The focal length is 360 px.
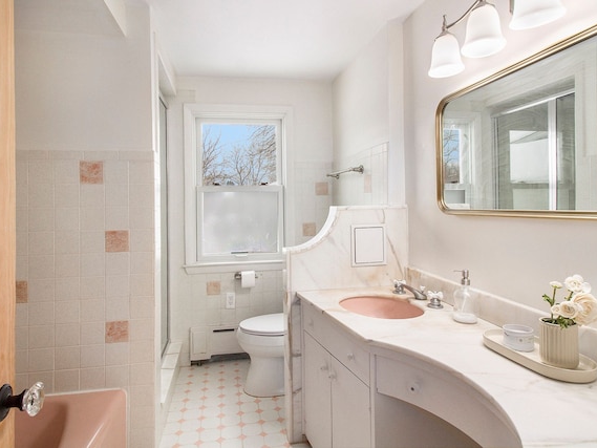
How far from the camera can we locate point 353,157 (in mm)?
2541

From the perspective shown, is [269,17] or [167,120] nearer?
[269,17]

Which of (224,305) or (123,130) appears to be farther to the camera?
(224,305)

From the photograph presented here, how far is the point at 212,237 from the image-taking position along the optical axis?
2916 millimetres

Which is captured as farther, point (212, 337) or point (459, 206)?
point (212, 337)

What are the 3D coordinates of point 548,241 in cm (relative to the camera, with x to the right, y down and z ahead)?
(79, 6, 115)

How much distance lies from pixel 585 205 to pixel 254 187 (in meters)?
2.29

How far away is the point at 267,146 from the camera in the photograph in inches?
119

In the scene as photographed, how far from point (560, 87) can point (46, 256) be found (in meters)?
2.13

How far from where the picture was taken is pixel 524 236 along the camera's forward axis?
1234 mm

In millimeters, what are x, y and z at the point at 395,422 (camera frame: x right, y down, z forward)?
(324, 667, 1209)

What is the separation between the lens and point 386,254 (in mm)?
1941

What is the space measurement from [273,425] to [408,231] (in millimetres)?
1335

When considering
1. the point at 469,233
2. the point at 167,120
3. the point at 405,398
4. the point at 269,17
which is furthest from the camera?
the point at 167,120

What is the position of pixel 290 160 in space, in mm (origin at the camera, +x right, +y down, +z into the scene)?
(-72, -528, 2937)

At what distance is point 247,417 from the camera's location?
211cm

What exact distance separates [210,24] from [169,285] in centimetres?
179

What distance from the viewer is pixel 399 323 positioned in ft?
4.31

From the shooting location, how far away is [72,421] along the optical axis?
1456 mm

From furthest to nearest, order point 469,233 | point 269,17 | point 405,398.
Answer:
point 269,17
point 469,233
point 405,398

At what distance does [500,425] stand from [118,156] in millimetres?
1787

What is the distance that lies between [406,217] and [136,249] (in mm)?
1411

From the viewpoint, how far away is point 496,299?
52.3 inches
